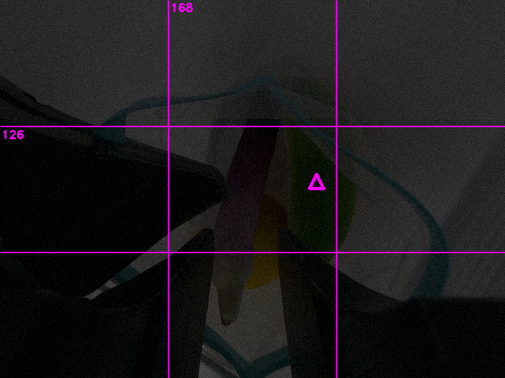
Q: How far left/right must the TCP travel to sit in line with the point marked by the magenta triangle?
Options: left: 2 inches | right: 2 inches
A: right: 2 inches
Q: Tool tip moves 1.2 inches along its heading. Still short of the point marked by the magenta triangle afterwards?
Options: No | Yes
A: Yes
